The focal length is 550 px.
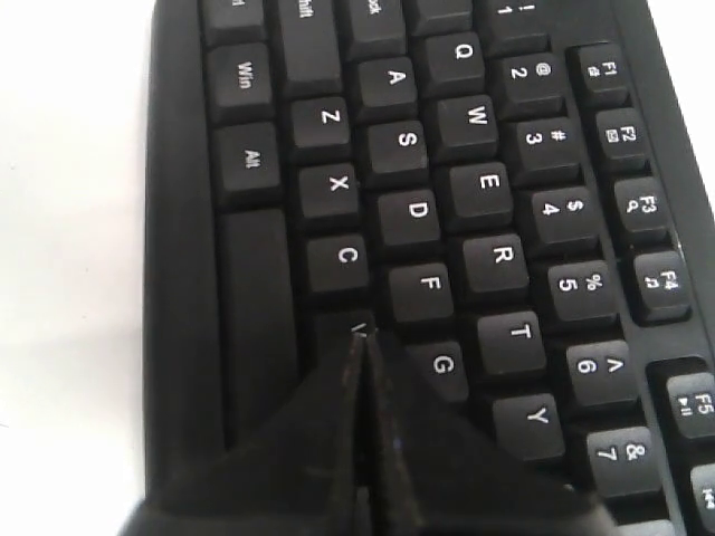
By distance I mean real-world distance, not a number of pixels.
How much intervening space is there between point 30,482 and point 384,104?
0.433 feet

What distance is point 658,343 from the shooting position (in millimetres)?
132

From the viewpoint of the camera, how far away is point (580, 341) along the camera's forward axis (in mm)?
130

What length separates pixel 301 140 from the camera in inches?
5.61

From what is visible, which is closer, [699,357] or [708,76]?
[699,357]

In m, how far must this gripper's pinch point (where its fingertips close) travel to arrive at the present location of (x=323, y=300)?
0.026

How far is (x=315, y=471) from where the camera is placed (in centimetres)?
6.3

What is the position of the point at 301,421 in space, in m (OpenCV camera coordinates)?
(-0.008, 0.025, 0.078)

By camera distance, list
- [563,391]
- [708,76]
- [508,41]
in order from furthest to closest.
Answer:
[708,76], [508,41], [563,391]

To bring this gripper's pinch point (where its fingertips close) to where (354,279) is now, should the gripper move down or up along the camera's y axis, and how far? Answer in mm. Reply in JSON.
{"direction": "up", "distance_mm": 26}

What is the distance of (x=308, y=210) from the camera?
0.452ft

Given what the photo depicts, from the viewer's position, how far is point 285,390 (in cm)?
12.7

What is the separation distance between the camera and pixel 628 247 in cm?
13.6

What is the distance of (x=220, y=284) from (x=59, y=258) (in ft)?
0.169

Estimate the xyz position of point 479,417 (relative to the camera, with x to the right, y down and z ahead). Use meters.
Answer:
(0.028, 0.039, 0.126)

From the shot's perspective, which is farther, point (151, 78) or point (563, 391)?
point (151, 78)

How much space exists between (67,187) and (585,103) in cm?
14.6

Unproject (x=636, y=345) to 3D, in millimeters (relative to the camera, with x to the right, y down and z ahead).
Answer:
(66, 24, 132)

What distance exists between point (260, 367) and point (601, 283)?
0.273 feet

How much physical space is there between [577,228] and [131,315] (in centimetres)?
11.8

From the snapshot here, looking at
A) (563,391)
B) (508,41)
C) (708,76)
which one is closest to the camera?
(563,391)

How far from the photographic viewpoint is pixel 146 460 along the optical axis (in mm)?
133

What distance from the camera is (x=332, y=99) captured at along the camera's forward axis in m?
0.145

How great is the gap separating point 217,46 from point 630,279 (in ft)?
0.406

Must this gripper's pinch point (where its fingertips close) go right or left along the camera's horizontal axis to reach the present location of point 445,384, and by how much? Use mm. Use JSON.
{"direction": "right", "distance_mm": 19}

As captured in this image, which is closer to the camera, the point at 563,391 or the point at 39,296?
the point at 563,391

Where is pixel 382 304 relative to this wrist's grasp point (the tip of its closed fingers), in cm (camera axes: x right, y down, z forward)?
(0.5, -2.0, 1.3)
